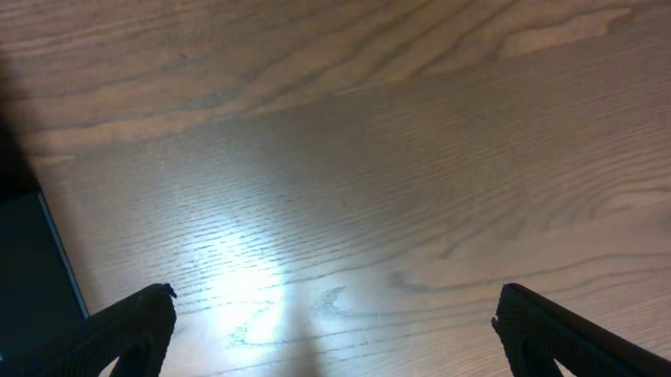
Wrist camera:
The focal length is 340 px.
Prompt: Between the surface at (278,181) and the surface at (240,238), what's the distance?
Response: That's roughly 0.064 metres.

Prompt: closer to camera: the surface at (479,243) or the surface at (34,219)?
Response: It's the surface at (34,219).

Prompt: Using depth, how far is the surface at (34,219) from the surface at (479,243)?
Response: Close to 0.397 metres.

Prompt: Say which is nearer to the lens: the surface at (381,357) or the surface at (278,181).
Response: The surface at (278,181) is in front.

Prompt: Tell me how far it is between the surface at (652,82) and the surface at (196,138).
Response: The distance is about 0.418 metres.

